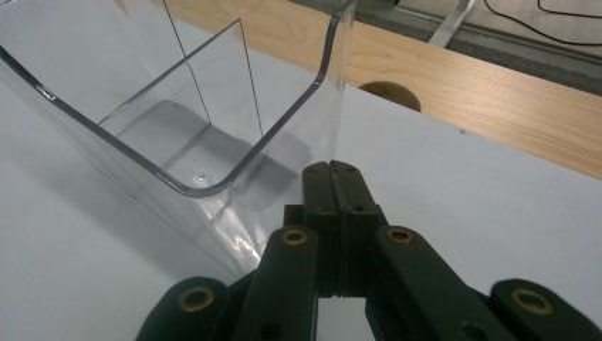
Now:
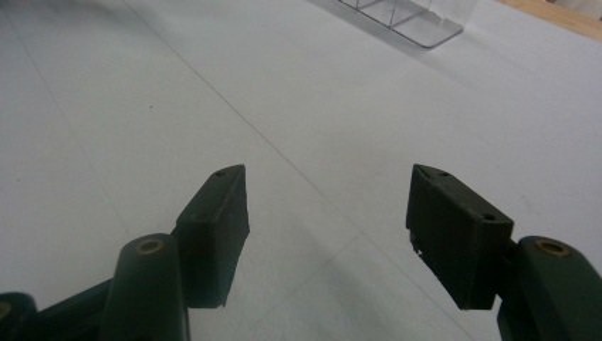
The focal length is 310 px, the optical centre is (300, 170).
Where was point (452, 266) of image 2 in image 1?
on the gripper
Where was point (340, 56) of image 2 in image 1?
out of view
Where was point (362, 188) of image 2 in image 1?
out of view
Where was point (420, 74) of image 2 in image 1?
[113, 272]
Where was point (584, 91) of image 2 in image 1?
hidden
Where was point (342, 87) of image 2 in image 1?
out of view
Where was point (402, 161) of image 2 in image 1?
out of view
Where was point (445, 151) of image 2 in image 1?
out of view
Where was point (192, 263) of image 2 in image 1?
on the gripper
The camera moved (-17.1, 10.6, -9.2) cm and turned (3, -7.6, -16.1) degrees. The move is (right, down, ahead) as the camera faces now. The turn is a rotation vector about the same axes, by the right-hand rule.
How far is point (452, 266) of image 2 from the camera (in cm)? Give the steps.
In image 1: it moves with the camera, so can't triangulate
Estimated depth ≈ 7.8 cm
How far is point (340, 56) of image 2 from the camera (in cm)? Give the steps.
In image 1: out of view, so can't triangulate
Estimated depth ≈ 25.3 cm
